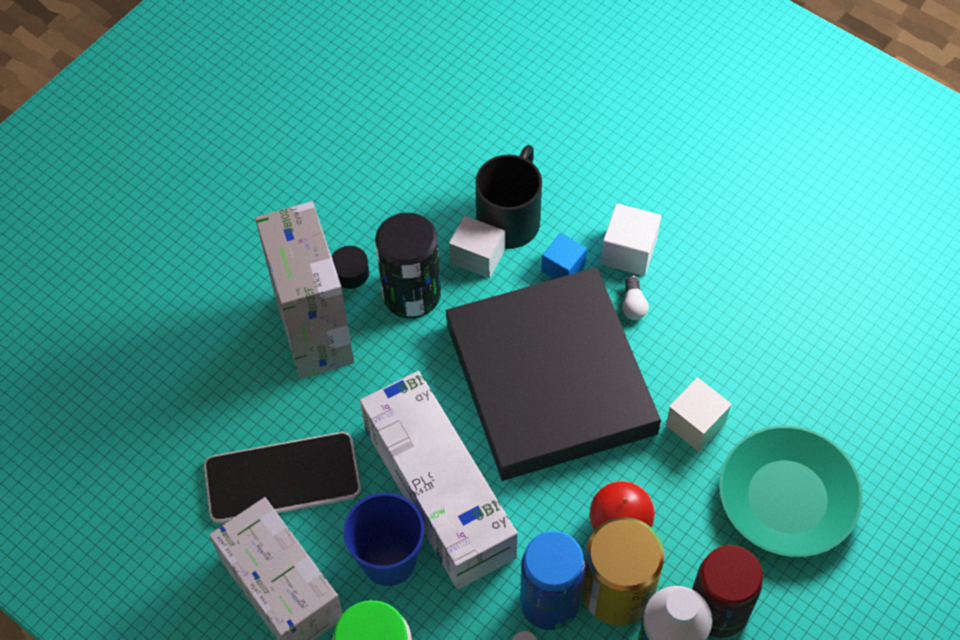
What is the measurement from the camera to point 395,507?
1.505 m

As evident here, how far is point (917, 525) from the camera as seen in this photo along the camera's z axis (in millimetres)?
1557

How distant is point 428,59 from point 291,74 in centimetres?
16.9

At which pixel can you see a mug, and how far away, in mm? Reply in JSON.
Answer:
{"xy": [510, 190], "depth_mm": 1750}

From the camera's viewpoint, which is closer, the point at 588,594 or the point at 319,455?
the point at 588,594

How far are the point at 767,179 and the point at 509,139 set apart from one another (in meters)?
0.308

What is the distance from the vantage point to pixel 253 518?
1.492 m

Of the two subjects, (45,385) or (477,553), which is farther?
(45,385)

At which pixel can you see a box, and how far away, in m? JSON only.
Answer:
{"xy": [306, 289], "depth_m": 1.511}

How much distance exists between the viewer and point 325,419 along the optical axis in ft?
5.325

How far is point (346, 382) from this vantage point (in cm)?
164.5

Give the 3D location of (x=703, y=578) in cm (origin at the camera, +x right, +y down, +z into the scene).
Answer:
(21.0, 24.3, 142.2)

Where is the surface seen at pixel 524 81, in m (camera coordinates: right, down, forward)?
(0.054, -0.291, 1.845)

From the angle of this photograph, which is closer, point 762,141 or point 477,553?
point 477,553

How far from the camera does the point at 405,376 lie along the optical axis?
164.8cm

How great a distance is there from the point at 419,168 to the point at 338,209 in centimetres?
10.9

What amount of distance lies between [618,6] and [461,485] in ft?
2.334

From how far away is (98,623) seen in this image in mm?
1514

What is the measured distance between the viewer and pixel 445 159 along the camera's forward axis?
1.789m
